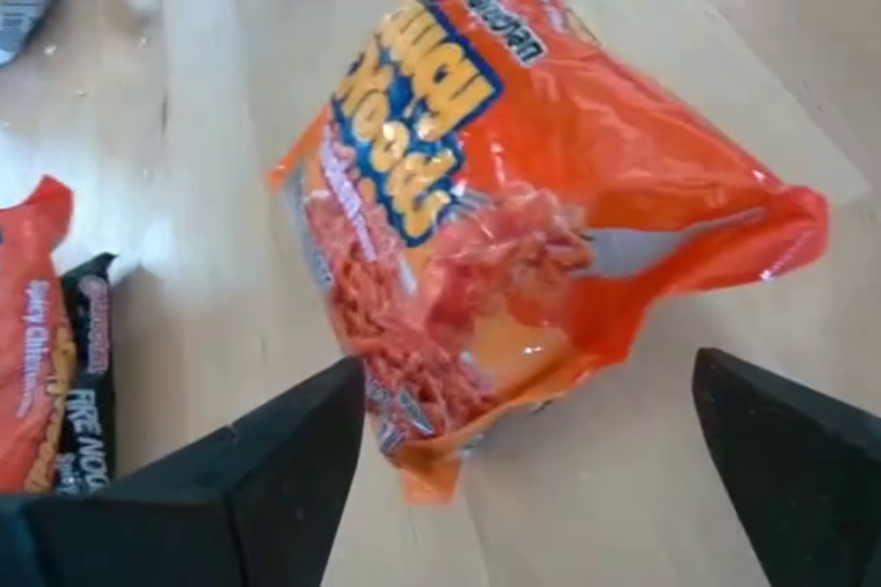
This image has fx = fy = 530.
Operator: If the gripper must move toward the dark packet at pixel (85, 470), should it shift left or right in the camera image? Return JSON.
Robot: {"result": "left"}
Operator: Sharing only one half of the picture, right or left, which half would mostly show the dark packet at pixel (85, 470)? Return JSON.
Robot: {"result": "left"}
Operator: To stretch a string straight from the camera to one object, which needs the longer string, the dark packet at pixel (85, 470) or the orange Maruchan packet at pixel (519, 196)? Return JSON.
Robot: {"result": "the dark packet"}
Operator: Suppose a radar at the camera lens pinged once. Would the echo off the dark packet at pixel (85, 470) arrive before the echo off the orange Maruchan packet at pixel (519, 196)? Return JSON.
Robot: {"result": "no"}
